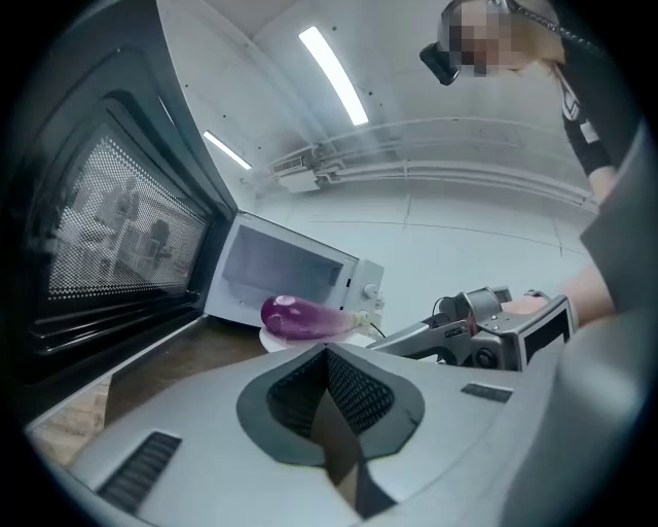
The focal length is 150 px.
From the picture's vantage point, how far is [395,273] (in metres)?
1.985

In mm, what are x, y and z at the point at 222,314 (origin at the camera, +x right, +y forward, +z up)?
(-228, 284, -108)

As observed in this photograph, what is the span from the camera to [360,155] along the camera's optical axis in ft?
7.958

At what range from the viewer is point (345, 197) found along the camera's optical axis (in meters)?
2.811

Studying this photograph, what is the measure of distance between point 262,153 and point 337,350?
420.1cm

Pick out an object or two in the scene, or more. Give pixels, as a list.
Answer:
- eggplant [303, 316]

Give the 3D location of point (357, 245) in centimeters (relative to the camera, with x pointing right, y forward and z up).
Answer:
(43.4, 238.8, 28.8)

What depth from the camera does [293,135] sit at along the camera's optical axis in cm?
240.8

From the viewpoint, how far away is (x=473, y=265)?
60.02 inches

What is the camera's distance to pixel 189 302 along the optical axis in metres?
0.212

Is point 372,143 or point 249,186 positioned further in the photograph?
point 249,186

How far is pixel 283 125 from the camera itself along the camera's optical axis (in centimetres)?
222.4

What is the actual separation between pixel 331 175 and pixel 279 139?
4.598 ft

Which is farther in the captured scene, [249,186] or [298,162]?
[249,186]

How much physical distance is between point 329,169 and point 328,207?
71.7 centimetres

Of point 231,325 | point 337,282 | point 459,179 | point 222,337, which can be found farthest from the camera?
point 459,179

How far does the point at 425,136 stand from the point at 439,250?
1784mm

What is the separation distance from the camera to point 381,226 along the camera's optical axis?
7.511 ft
